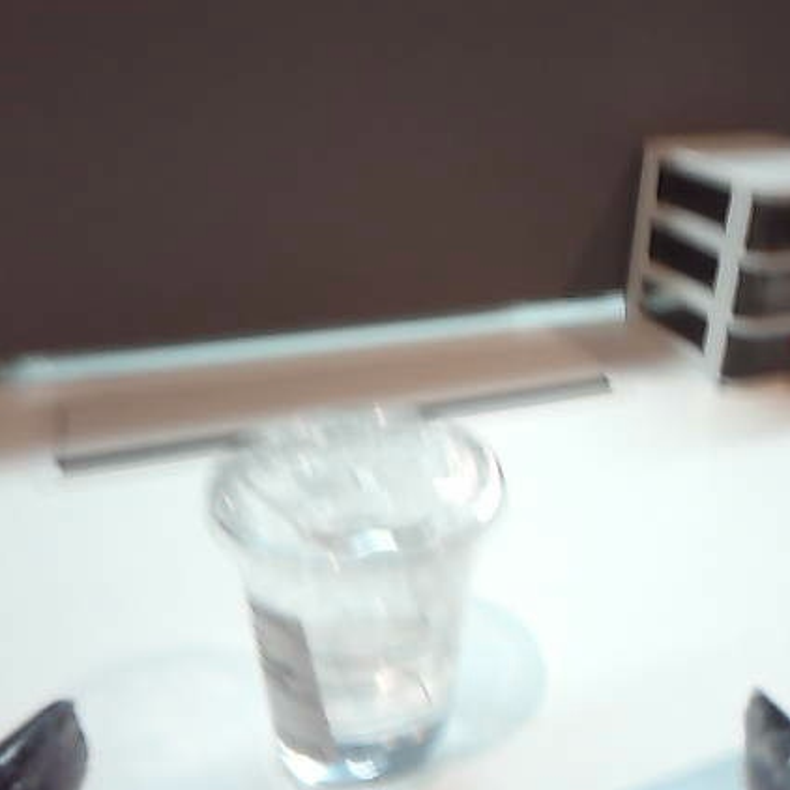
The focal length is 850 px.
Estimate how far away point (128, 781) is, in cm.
30.6
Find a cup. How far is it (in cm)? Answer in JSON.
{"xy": [354, 609], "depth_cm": 25.3}
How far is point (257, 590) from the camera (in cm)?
25.6
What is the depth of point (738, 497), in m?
0.501
